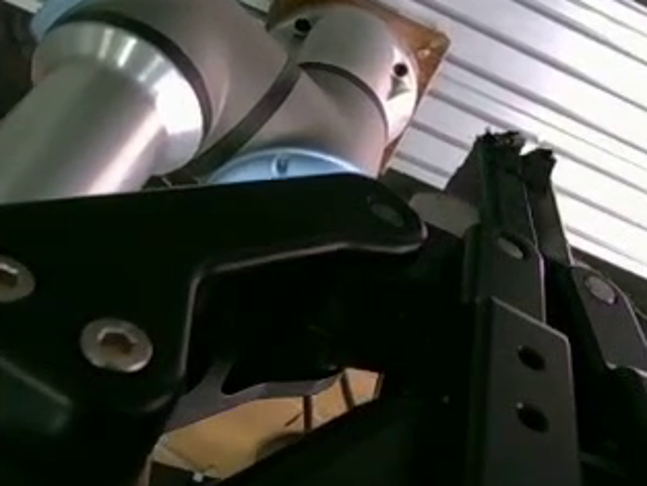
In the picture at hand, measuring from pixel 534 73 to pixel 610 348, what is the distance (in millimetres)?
679

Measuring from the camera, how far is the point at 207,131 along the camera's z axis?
21.32 inches

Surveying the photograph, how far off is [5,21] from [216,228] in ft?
6.420

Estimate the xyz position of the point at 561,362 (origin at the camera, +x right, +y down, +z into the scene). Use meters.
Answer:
(0.028, 0.014, 0.093)

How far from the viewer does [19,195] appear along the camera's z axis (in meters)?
0.438

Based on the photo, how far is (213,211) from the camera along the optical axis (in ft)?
0.334

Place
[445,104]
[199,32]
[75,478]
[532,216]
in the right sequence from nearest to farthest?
1. [75,478]
2. [532,216]
3. [199,32]
4. [445,104]

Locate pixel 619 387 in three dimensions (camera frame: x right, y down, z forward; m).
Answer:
(0.036, 0.018, 0.096)

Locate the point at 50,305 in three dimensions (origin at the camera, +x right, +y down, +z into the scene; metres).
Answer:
(-0.025, 0.006, 0.081)

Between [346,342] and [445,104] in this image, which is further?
[445,104]

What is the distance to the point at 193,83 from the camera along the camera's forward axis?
0.518 meters

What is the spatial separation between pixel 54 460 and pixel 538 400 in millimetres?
47

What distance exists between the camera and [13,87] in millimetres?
1977

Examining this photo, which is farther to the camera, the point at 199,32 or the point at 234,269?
the point at 199,32

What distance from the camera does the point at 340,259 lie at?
10.6 cm

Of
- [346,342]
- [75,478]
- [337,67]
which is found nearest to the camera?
[75,478]

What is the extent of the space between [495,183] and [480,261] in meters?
0.034

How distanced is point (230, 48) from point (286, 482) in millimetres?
505

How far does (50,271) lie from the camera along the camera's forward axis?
84 mm

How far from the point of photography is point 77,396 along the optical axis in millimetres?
73

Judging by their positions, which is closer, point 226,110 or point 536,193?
point 536,193

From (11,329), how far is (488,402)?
0.045 metres

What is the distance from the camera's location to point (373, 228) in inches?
4.34
